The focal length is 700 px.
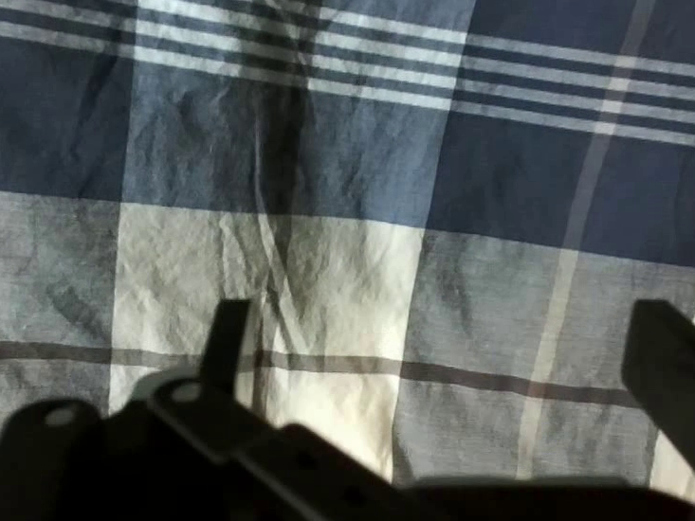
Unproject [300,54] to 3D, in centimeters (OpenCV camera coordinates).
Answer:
(-2.2, -9.5, 31.7)

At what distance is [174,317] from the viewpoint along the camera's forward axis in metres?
0.332

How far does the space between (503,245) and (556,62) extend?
95 millimetres

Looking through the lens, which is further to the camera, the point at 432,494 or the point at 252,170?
the point at 252,170

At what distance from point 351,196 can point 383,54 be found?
0.231ft

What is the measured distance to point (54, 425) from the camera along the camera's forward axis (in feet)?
0.334

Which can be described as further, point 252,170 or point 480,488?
point 252,170

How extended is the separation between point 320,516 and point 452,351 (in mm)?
310

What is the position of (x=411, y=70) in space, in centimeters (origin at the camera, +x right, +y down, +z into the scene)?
(3.1, -9.2, 33.7)

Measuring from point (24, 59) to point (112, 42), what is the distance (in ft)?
0.119

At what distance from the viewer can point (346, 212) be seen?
13.87 inches

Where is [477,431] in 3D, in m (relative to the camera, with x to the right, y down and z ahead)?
(0.072, 0.096, 0.398)

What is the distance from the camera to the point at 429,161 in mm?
353

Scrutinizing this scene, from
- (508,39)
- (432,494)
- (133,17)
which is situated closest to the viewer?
(432,494)

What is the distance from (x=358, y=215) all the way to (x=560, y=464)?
0.190 meters

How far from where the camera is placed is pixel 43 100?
285 millimetres

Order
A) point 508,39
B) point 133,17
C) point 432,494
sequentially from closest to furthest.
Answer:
point 432,494 → point 133,17 → point 508,39

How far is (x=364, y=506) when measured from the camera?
83mm

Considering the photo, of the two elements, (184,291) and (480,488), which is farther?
(184,291)

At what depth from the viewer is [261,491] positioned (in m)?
0.089

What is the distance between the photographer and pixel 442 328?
14.98 inches

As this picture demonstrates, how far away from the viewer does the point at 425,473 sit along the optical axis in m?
0.399

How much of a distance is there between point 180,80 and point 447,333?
0.630 ft
